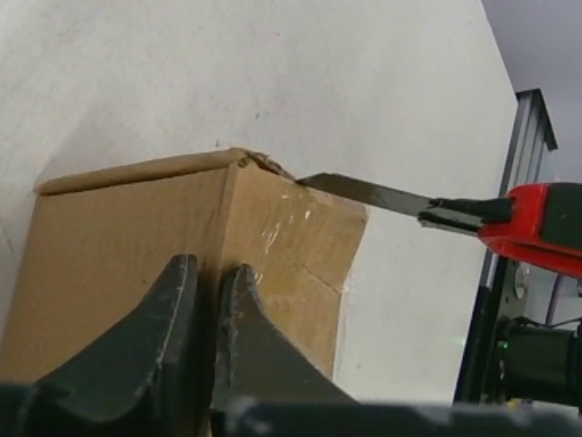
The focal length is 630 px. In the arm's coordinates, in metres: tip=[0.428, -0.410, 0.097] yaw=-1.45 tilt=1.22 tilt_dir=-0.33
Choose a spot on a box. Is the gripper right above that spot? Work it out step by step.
Box: pixel (108, 228)
Spot straight below the gripper: (42, 274)
Offset right in the picture ≈ -0.008 m (measured parallel to the ground, though from here the point appears right of the landing spot)
Offset up in the picture ≈ 0.012 m
Picture right, in the arm's axes = (cos(yaw), sin(yaw)) = (cos(-1.45), sin(-1.45)) = (0.121, -0.993)
Picture up, in the arm's axes = (-sin(yaw), cos(yaw)) = (0.993, 0.121)
Move = offset right · picture right + offset up · picture up = -0.008 · (0.121, -0.993) + 0.012 · (0.993, 0.121) = (0.011, 0.009) m
Target = tip + move = (0.428, -0.410) + (0.011, 0.009) = (0.439, -0.401) m
Length of the move = √(0.011² + 0.009²) = 0.014 m
Lined up (within 0.02 m)? 0.014 < 0.02, so yes
